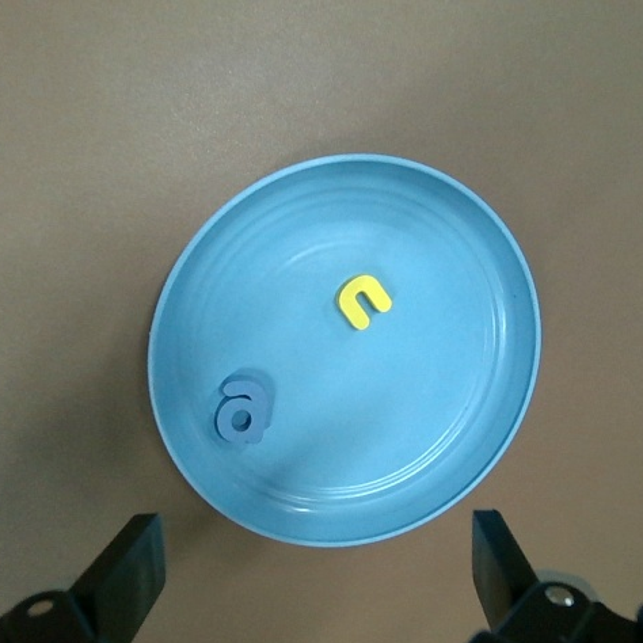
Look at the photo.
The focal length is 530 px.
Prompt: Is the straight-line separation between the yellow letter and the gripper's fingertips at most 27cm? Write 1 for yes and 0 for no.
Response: 1

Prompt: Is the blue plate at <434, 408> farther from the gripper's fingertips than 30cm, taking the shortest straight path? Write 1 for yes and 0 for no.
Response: 0

